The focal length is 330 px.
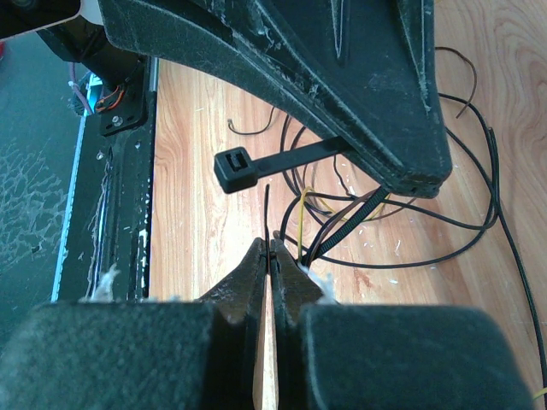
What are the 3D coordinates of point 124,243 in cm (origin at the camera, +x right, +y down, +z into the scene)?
(-16.2, 4.4, 36.5)

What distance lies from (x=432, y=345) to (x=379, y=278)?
0.24 metres

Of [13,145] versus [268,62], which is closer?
[268,62]

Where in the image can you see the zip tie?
[232,169]

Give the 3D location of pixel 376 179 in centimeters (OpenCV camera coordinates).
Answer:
(2.7, -0.6, 8.5)

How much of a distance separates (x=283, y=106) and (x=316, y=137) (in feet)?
0.75

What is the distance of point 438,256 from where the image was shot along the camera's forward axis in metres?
0.24

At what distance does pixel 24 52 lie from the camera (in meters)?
0.62

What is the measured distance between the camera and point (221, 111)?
0.38 m

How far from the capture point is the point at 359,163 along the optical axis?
0.09 meters

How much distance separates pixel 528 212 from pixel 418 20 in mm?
209

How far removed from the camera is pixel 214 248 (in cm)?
31.8

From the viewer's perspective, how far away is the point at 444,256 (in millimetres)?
243

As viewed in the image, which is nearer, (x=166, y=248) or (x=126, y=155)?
(x=166, y=248)

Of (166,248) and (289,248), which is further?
(166,248)

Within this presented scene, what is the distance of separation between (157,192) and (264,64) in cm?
30.6

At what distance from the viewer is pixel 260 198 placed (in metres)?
0.32

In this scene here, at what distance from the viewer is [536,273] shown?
220 mm
